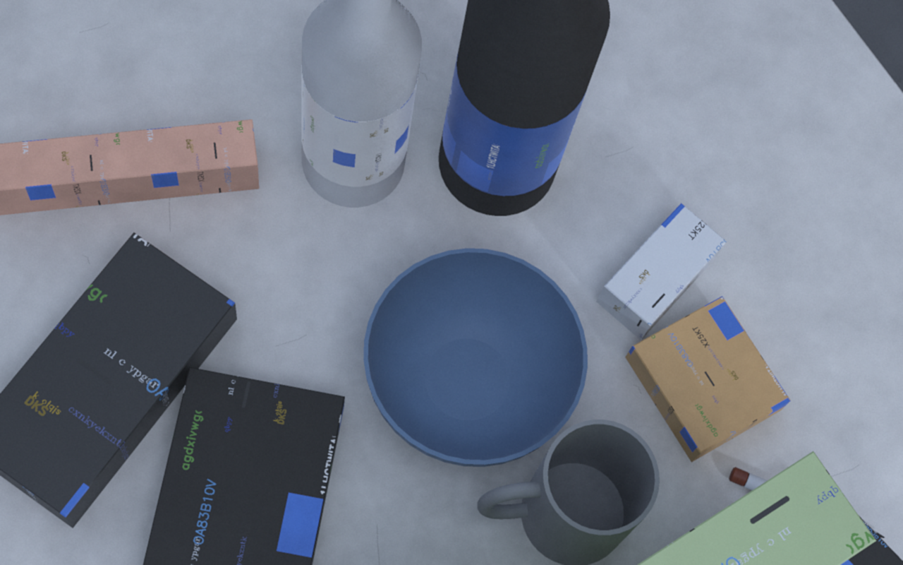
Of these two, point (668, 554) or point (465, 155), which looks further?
point (465, 155)

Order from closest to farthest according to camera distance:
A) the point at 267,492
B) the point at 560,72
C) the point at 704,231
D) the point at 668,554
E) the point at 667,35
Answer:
the point at 668,554
the point at 560,72
the point at 267,492
the point at 704,231
the point at 667,35

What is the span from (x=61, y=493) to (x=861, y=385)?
56.6 centimetres

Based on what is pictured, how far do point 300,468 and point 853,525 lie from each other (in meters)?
0.402

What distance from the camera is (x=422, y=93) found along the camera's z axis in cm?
126.8

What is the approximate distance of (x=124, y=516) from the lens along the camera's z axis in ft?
3.762

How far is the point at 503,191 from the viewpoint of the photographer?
119.6 centimetres

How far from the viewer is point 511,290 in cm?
118.8

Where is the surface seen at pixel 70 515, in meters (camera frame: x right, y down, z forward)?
(-0.250, 0.153, 1.113)

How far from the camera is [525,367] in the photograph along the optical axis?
1.197 m

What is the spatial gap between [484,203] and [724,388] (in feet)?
0.708

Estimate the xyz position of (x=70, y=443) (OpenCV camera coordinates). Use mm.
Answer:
(-252, 106, 1121)

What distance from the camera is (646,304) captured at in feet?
3.904

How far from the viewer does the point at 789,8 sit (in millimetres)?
1319

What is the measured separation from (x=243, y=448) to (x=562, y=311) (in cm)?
23.6

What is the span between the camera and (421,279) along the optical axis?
1.172 meters

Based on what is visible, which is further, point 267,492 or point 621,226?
point 621,226
